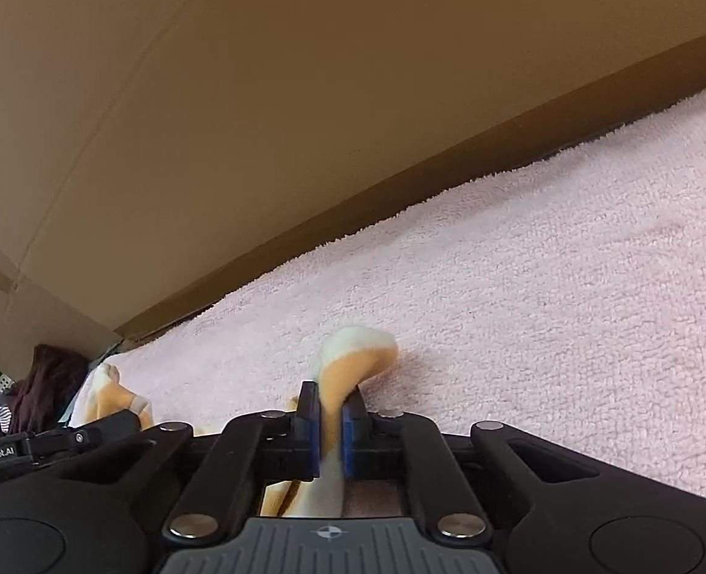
(1) Depth of the garment located at column 357, row 358 from the viewer? In meters, please. Just the number.
Solution: 0.126
(2) How distant is the garment located at column 357, row 358 from the pink towel located at column 602, row 313? In meters, please. Just the number.
Solution: 0.070
(3) Order point column 588, row 131 and point column 494, row 399 by distance to the camera: which is closest?
Solution: point column 494, row 399
(4) Which is nearer to us in this shot, point column 161, row 265 or the pink towel located at column 602, row 313?
Solution: pink towel located at column 602, row 313
(5) Give me the depth of point column 349, row 570. In meters, please. Just the number.
Solution: 0.049
(6) Checking: how far is point column 391, row 303 from point column 161, row 265? In meters, please. Just the number.
Solution: 0.213
(7) closer one? point column 391, row 303 / point column 37, row 398
Solution: point column 391, row 303
